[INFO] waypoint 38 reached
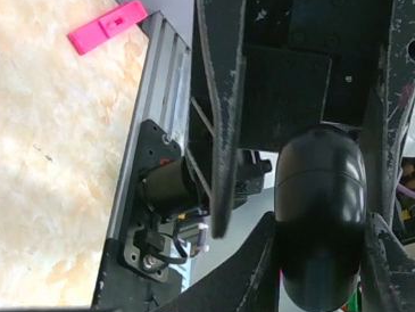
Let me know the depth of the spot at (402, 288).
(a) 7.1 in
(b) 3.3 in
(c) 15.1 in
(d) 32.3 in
b
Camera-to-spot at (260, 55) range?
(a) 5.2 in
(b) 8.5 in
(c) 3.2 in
b
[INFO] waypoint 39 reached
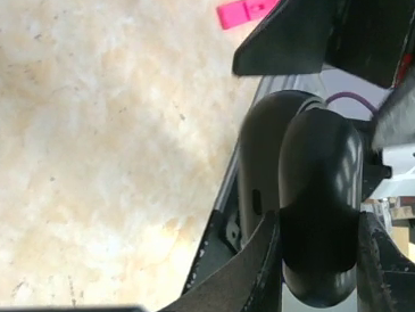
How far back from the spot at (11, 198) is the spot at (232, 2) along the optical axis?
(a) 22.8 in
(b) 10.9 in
b
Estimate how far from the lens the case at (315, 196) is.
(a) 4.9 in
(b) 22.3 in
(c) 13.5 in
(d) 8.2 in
a
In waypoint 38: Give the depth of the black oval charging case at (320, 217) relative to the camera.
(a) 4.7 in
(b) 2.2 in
a
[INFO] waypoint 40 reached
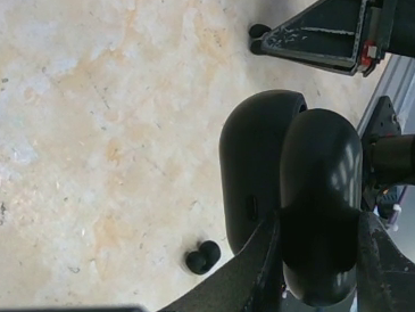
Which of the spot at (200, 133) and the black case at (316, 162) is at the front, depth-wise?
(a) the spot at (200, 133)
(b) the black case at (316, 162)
b
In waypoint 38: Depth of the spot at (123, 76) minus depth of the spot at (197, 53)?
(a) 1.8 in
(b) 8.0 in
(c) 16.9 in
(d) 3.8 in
c
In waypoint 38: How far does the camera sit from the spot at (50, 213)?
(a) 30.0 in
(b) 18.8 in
b
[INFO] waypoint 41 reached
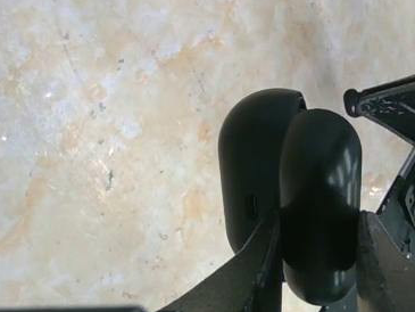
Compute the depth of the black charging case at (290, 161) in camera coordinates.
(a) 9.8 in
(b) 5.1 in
b
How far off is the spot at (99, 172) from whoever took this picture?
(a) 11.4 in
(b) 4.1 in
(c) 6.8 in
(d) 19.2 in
a
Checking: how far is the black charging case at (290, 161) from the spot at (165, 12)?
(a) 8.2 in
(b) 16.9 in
a
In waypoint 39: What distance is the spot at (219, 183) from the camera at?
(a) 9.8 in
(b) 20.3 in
b
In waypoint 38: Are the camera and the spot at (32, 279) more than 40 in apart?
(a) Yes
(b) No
b
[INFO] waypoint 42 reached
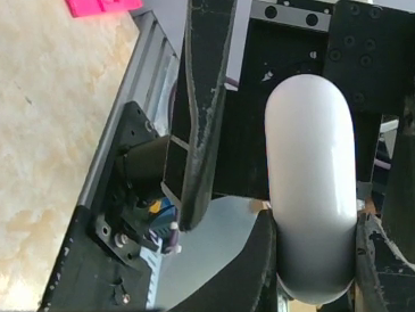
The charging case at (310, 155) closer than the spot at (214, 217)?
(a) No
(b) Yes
b
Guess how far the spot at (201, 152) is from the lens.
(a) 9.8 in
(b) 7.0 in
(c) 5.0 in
b
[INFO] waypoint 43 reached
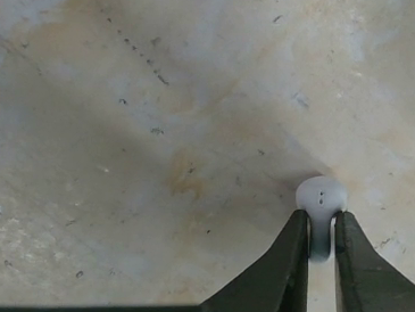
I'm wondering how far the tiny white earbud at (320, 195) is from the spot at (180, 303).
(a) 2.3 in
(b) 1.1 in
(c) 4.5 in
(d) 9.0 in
a
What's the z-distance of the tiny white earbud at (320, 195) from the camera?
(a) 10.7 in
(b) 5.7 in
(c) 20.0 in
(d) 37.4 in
b
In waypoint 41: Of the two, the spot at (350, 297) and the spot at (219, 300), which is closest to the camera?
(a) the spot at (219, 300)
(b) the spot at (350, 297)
a
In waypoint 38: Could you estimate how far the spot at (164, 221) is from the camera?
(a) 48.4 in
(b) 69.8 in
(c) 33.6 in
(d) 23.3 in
d
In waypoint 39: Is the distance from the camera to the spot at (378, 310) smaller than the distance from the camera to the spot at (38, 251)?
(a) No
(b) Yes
b
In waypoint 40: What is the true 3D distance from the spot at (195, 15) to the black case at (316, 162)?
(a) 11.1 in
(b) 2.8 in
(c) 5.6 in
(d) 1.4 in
a
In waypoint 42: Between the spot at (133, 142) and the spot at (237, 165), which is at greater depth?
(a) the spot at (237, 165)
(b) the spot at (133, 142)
b
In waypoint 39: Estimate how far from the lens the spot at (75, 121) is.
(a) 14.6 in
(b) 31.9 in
a
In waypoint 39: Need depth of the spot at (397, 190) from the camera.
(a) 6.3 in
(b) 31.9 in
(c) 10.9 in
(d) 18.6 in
d
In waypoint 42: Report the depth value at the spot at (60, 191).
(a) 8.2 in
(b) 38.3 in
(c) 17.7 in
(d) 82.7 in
c
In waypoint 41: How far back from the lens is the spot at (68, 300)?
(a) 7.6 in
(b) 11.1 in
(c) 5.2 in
b
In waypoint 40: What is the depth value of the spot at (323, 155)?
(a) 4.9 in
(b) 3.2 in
a
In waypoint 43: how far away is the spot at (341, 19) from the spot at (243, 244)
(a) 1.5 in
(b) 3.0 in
b
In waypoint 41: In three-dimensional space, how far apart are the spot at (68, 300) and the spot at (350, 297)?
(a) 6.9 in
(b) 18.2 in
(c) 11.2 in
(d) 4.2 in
c
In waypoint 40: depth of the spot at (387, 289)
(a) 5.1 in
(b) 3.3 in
b
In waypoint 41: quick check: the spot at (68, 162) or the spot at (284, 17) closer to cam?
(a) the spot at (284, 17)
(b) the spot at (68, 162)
b
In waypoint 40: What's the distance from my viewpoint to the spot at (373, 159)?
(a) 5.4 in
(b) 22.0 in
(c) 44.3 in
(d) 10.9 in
b
